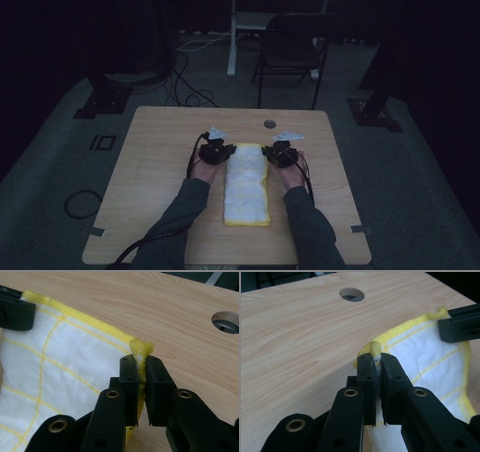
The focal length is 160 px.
Between the folded yellow hem at pixel (141,349) and the spot at (92,333), the distance is 37 mm.
Depth comparison of the folded yellow hem at pixel (141,349) and the spot at (145,315): the farther is the spot at (145,315).
When the spot at (20,429) and the spot at (112,340) are compared by camera distance, the farther is the spot at (20,429).
Measured from the camera, the spot at (214,351) is 210 mm away.
From the viewpoint of this photo, the spot at (187,422) is 56 mm away.
Looking through the camera, the spot at (92,333) is about 110 mm away.
The actual distance between the spot at (20,429) and the spot at (214,351) is close to 238 mm.
